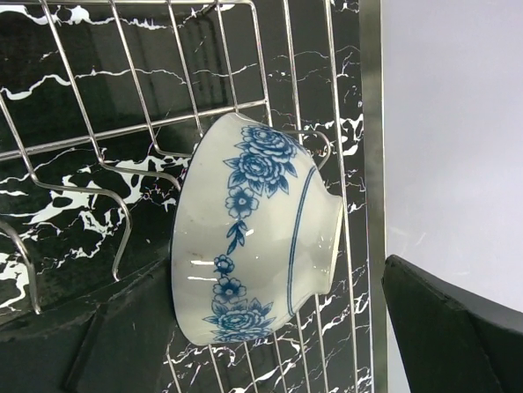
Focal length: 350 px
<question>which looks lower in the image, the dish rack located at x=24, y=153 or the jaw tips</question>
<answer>The jaw tips.</answer>
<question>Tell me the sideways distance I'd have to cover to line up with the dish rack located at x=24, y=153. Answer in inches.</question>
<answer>Left by 5.3 inches.</answer>
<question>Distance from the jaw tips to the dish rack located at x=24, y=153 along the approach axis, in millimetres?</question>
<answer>60 millimetres.</answer>
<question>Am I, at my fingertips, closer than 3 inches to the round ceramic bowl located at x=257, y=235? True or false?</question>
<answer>True.</answer>
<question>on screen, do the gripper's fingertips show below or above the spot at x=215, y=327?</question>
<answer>Above.</answer>
